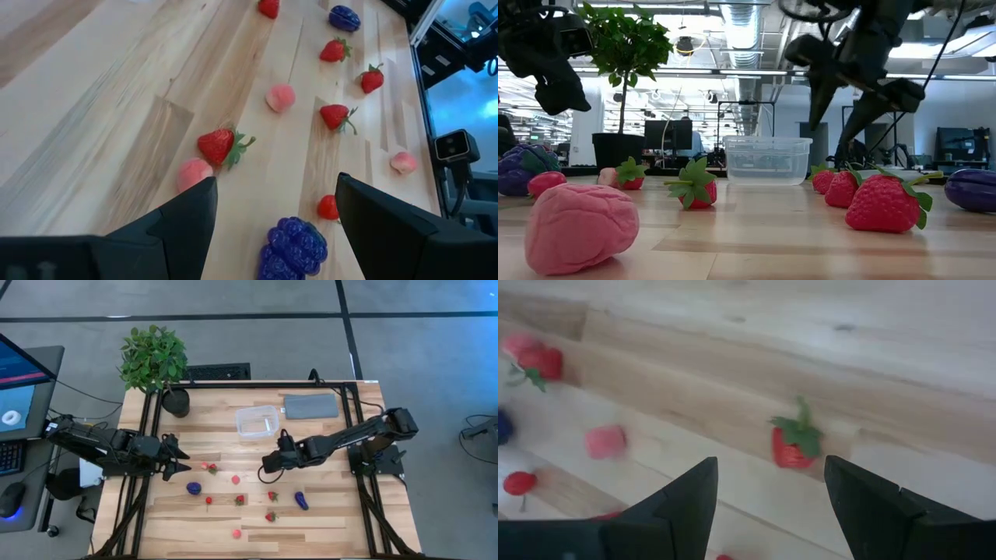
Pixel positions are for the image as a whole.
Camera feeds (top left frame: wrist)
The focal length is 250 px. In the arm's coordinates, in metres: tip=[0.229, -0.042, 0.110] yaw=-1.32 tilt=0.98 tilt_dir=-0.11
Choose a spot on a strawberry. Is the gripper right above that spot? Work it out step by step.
Strawberry: at (220, 145)
Where the gripper would land: (195, 233)
Offset right in the picture ≈ 0.006 m
Offset up in the picture ≈ 0.070 m
Picture right, in the arm's axes = (cos(yaw), sin(yaw)) = (cos(-1.32), sin(-1.32)) = (0.248, -0.969)
Picture up, in the arm's axes = (-sin(yaw), cos(yaw)) = (0.969, 0.248)
Move = offset right × picture right + offset up × picture up = 0.006 × (0.248, -0.969) + 0.070 × (0.969, 0.248) = (0.069, 0.012) m
Goal = tip + move = (0.229, -0.042) + (0.069, 0.012) = (0.298, -0.030) m
Length of the move = √(0.069² + 0.012²) = 0.070 m
Lined up (within 0.02 m)? 0.070 ≥ 0.02, so no
